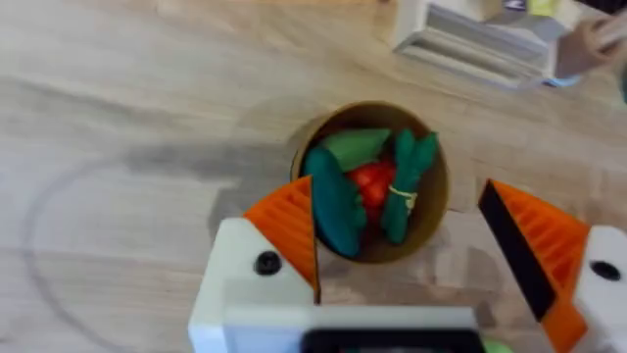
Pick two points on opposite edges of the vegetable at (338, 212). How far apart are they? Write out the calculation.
True span ≈ 8.9 cm
Endpoints: (324, 149), (349, 257)
Apparent span = √((349 − 324)² + (257 − 149)²) = 111 px
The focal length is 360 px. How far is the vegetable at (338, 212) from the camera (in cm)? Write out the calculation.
Depth = focal length × true span ÷ apparent span = 360 × 8.9 ÷ 111 = 28.9 cm
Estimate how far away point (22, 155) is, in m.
0.307
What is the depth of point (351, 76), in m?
0.394
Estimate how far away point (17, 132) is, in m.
0.306
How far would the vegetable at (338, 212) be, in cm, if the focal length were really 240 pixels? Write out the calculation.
Depth = focal length × true span ÷ apparent span = 240 × 8.9 ÷ 111 = 19.2 cm
